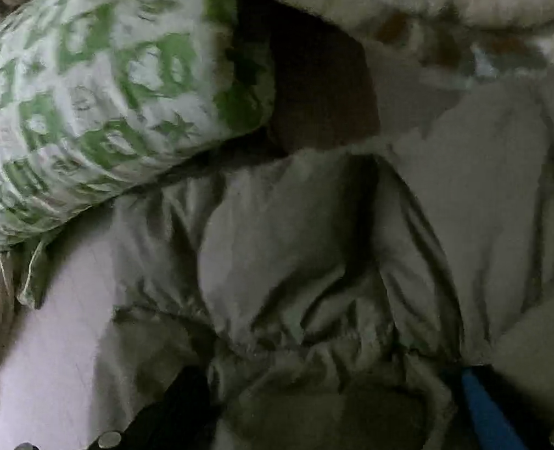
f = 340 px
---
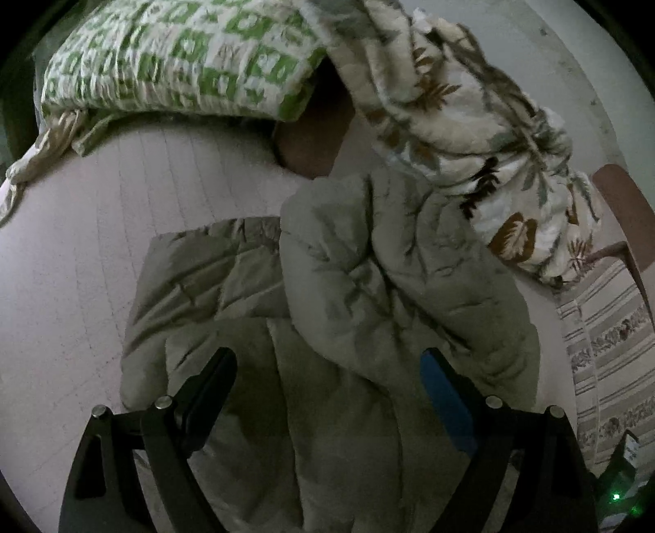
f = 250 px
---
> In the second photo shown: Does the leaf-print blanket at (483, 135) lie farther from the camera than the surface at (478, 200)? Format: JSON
{"answer": false}
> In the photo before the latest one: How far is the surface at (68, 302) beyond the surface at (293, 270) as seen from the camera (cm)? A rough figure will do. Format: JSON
{"answer_cm": 18}
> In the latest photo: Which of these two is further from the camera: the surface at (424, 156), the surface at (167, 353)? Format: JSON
{"answer": "surface at (424, 156)"}
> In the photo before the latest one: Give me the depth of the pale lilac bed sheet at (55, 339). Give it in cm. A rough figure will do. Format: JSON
{"answer_cm": 27}
